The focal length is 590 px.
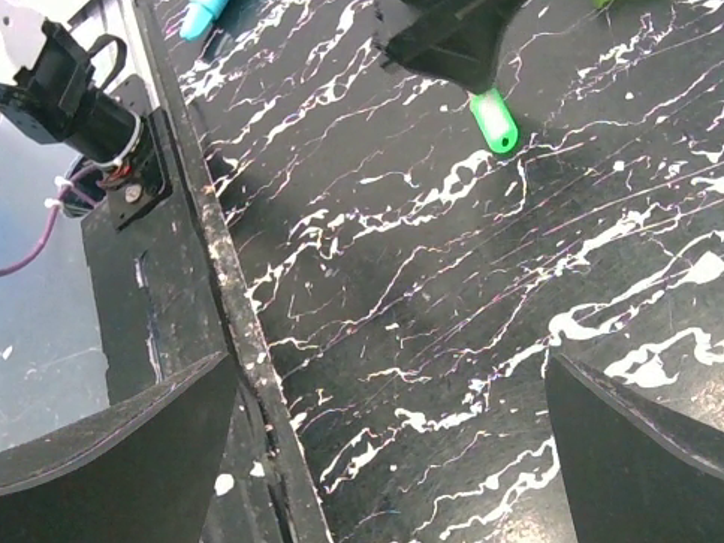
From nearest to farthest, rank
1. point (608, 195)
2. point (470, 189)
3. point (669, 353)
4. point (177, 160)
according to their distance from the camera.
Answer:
point (669, 353)
point (608, 195)
point (470, 189)
point (177, 160)

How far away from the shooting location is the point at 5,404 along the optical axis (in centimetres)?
55.7

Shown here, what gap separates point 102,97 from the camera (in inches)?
22.21

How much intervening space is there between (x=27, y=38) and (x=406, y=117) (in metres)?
0.304

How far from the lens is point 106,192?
1.962 feet

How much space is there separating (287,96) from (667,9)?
0.987ft

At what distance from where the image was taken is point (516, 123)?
0.384 metres

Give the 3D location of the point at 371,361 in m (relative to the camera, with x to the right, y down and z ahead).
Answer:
(0.006, 0.057, 0.370)

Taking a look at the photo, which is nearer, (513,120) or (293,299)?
(513,120)

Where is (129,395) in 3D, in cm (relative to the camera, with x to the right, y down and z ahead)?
(-18.4, 9.9, 47.1)

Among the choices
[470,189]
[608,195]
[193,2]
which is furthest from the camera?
[193,2]

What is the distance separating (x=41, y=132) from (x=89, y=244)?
11.1cm

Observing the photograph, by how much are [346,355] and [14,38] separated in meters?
0.355

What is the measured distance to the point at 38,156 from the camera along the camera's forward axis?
72.0cm

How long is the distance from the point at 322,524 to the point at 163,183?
350 mm

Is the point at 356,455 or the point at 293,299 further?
the point at 293,299

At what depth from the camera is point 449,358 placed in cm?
34.3

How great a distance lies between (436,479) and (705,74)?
279mm

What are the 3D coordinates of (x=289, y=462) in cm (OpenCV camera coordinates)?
(-4.7, 12.4, 37.7)

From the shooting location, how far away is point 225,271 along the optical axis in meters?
0.477

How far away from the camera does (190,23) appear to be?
0.610 meters

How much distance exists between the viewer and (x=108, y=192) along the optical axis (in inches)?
23.46

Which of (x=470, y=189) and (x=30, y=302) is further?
(x=30, y=302)
